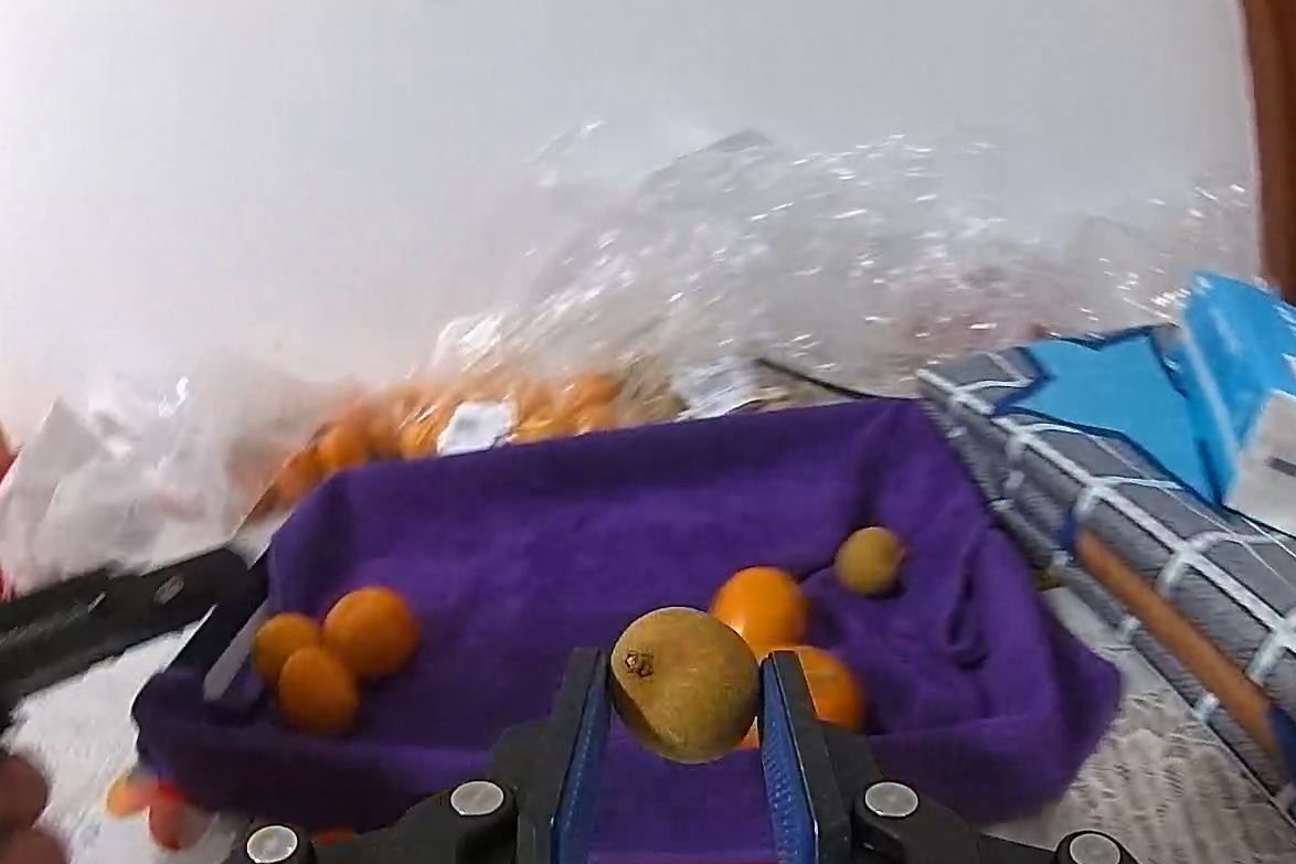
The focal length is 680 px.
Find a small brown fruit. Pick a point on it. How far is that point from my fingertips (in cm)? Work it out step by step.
Where the fingertips would meet: at (690, 682), depth ≈ 12.9 cm
Small brown fruit: at (868, 561), depth ≈ 24.2 cm
Forward = object depth − fingertip depth = 24.2 − 12.9 = 11.3 cm
Right of the fingertips ≈ 6.6 cm
Down from the fingertips ≈ -1.3 cm
Straight-line distance = √(forward² + right² + down²) = √(11.3² + 6.6² + (-1.3)²) = 13.2 cm
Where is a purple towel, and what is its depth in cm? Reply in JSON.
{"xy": [562, 542], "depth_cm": 32.2}
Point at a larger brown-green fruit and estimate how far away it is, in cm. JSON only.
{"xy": [686, 685], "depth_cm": 10.5}
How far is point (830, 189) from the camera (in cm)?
41.3
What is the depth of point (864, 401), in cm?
32.1
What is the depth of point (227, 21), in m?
0.37
